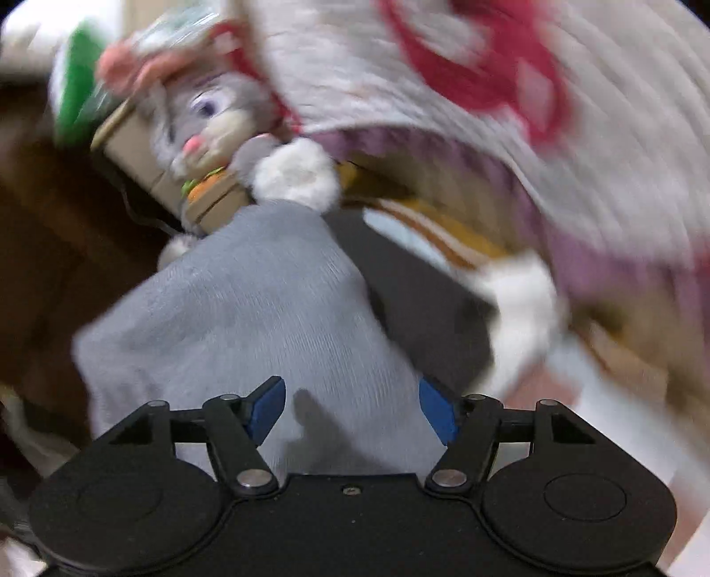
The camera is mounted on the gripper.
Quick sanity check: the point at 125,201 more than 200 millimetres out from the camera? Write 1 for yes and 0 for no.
1
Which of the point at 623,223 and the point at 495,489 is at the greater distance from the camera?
The point at 623,223
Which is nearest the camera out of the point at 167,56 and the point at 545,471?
The point at 545,471
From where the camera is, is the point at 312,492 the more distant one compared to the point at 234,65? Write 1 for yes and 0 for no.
0
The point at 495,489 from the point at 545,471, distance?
13 millimetres
